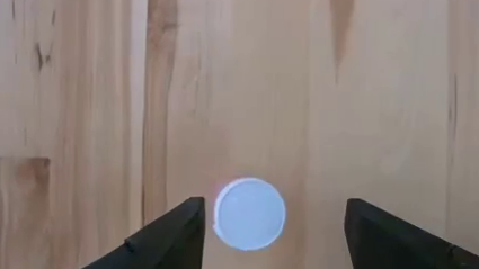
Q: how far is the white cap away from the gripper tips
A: Approx. 2.7 cm
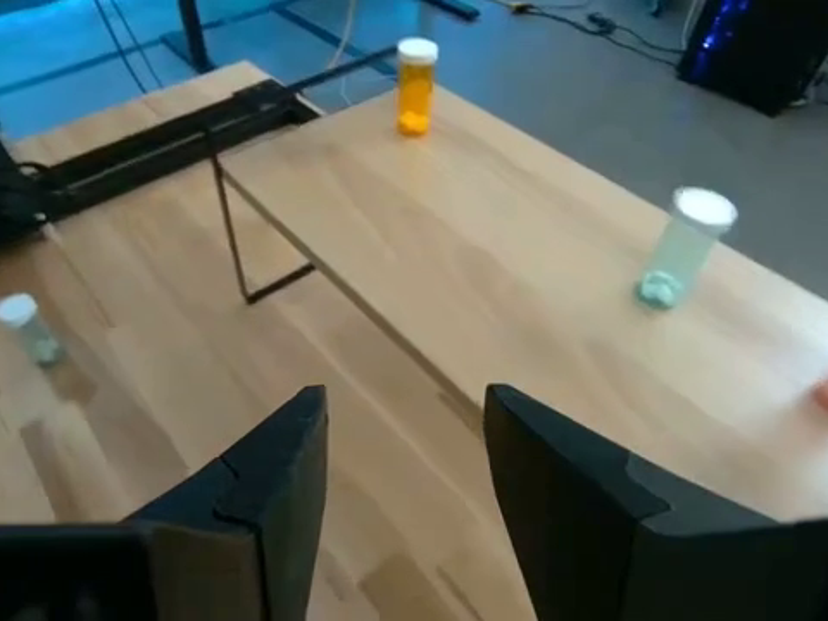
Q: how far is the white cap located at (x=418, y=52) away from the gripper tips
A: Approx. 32.3 cm
